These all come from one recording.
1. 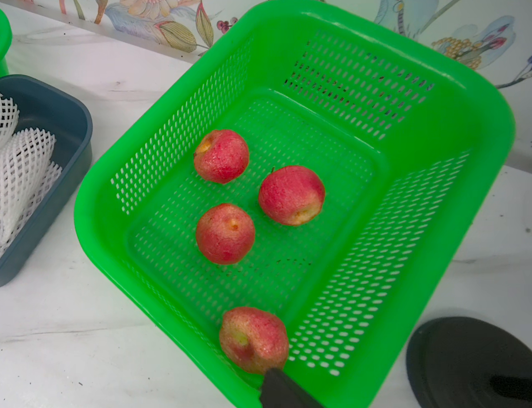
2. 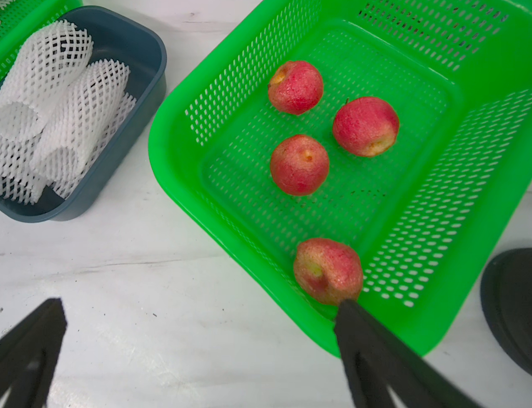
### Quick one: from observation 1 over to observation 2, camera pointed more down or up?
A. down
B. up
A.

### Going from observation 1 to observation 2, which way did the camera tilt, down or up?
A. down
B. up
A.

